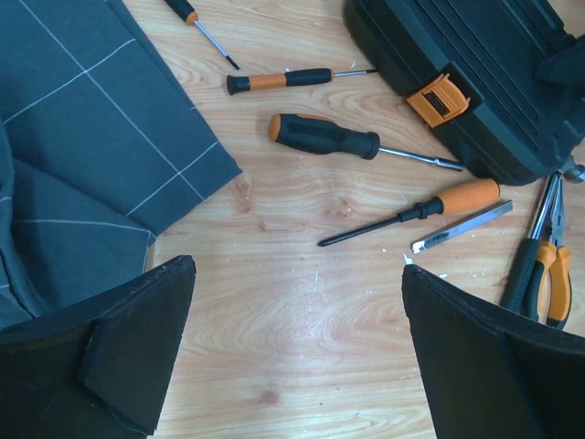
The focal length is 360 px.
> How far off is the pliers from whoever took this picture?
Looks like 36.6 centimeters.
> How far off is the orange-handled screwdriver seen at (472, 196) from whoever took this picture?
Looks like 33.5 centimeters.
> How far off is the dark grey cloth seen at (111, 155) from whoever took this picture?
Looks like 25.9 centimeters.
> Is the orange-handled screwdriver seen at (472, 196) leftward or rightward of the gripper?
Confirmed: right.
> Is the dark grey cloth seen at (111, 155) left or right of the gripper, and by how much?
13.9 centimeters to the left, roughly.
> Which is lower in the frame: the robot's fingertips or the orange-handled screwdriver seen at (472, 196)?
The robot's fingertips are lower in the frame.
